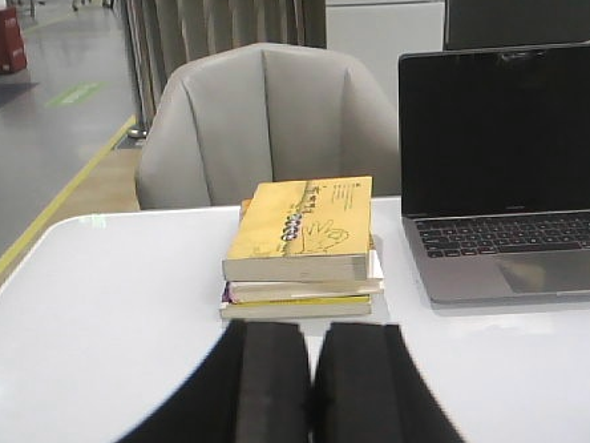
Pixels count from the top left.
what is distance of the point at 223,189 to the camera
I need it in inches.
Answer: around 46.2 in
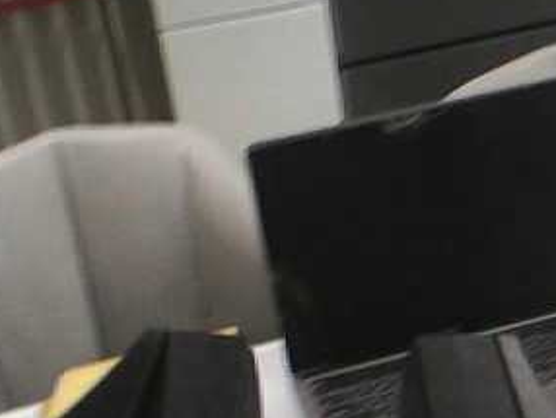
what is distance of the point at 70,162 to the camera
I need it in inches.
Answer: around 46.0 in
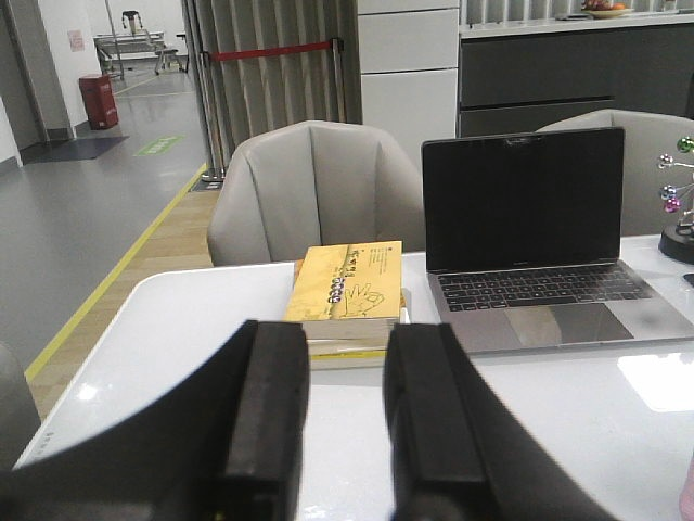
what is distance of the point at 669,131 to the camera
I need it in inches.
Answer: around 41.7 in
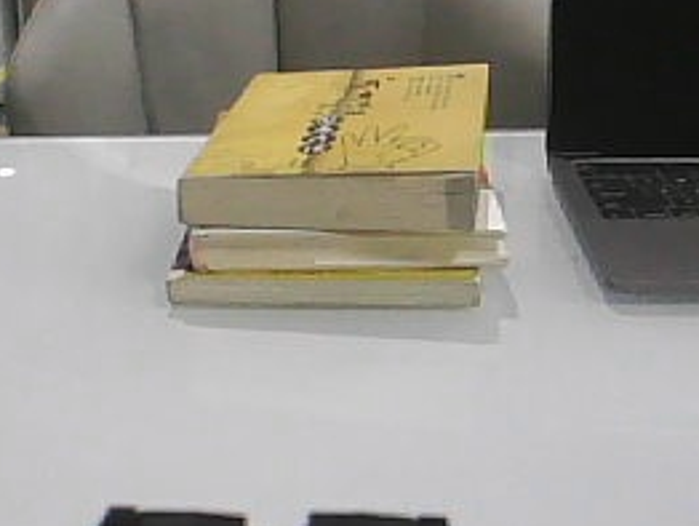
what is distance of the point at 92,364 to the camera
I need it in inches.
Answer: around 23.0 in
